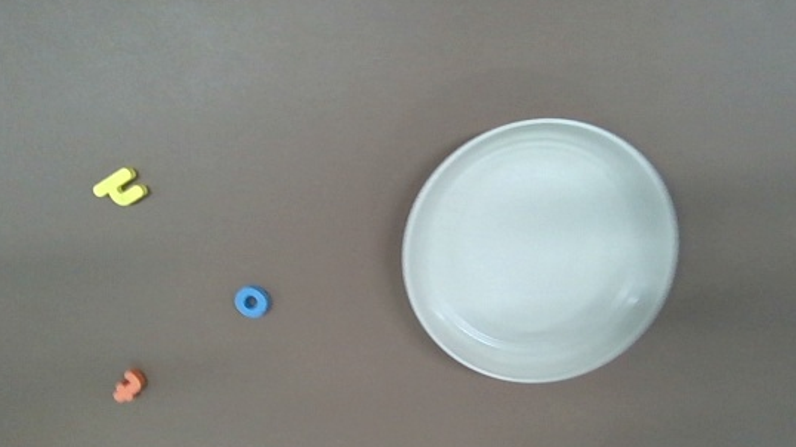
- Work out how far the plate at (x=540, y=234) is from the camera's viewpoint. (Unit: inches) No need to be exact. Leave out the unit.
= 17
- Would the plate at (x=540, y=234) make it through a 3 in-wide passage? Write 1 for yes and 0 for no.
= 0
